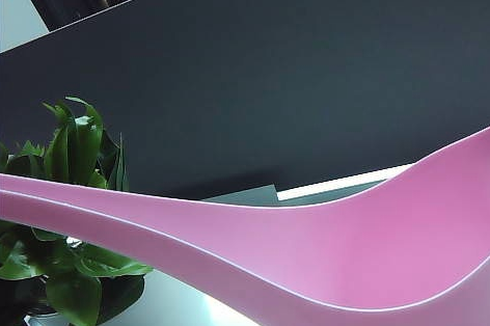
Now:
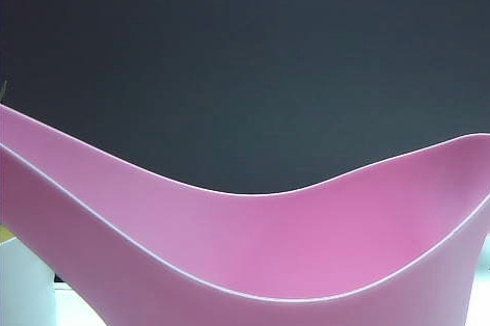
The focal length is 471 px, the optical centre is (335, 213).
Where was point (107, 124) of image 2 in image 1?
[192, 120]
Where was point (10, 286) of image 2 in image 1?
[170, 287]
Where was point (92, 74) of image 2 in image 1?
[168, 79]
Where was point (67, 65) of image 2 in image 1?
[146, 77]
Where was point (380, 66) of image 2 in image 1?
[427, 3]
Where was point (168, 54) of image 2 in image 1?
[227, 45]
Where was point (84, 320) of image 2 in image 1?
hidden
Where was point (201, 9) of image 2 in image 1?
out of view
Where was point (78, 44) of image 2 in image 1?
[149, 56]
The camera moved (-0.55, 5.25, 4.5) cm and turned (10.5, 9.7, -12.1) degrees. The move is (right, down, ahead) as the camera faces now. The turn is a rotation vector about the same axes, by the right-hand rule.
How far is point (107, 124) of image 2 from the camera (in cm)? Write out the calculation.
Same point in image 1: (192, 120)
Lens distortion: small
Corrected for the turn = (192, 120) rotated by (-10.5, -9.7, 12.1) degrees = (120, 166)
Shift in y = 166 − 124 = 42 px
Pixels from centre = 166 − 213 = -47 px
Depth = (focal length × move down − pixels from centre × move ahead) ÷ shift = (471 × 5.25 − (-47) × 4.5) ÷ 42 = (2472.75 − (-211.5)) ÷ 42 = 2684.25 ÷ 42 = 63.9 cm
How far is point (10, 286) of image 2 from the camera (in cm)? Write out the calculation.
Same point in image 1: (170, 287)
Lens distortion: small
Corrected for the turn = (170, 287) rotated by (-10.5, -9.7, 12.1) degrees = (41, 338)
Shift in y = 338 − 286 = 52 px
Pixels from centre = 338 − 213 = 125 px
Depth = (focal length × move down − pixels from centre × move ahead) ÷ shift = (471 × 5.25 − 125 × 4.5) ÷ 52 = (2472.75 − 562.5) ÷ 52 = 1910.25 ÷ 52 = 36.7 cm
